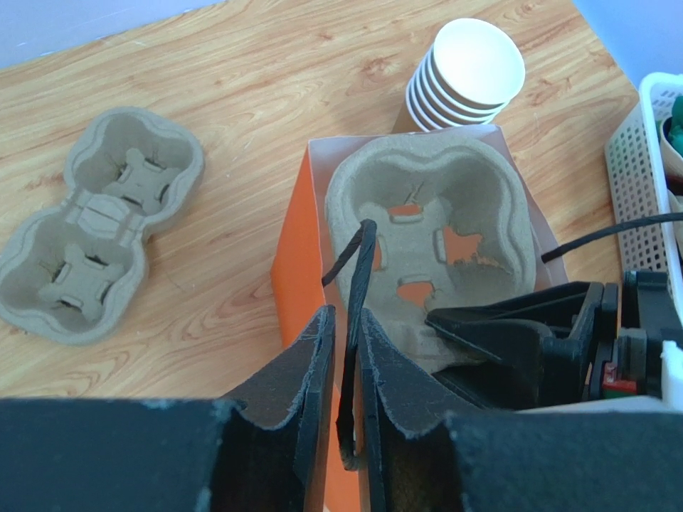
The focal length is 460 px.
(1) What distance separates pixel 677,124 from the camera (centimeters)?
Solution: Approx. 52.1 cm
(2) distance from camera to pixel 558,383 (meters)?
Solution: Approx. 0.137 m
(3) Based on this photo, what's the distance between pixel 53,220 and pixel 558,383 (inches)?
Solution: Approx. 15.8 in
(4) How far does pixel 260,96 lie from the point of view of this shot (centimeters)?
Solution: Approx. 52.8 cm
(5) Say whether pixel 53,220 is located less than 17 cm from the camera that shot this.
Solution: No
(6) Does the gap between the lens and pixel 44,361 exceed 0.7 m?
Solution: No
